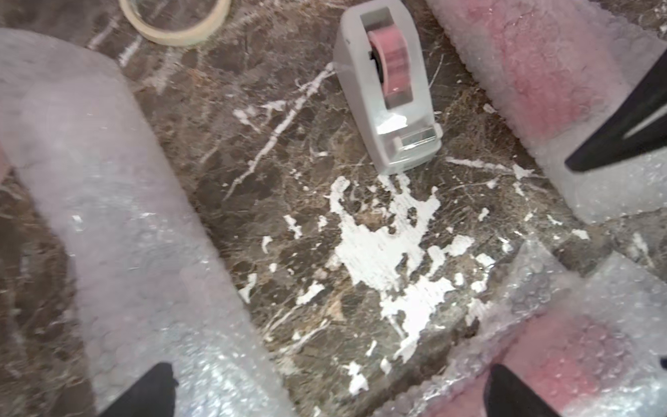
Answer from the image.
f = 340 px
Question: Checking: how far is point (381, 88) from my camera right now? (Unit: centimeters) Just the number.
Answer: 24.5

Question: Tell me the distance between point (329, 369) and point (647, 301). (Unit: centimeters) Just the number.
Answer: 22.0

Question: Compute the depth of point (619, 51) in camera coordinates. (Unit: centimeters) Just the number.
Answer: 22.4

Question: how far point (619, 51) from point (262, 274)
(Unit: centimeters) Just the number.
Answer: 29.1

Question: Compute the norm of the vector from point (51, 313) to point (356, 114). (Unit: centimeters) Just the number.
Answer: 27.5

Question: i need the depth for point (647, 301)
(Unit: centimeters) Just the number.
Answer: 22.9

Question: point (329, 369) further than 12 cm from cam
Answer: Yes.

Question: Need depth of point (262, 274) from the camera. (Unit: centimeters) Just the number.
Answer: 26.5

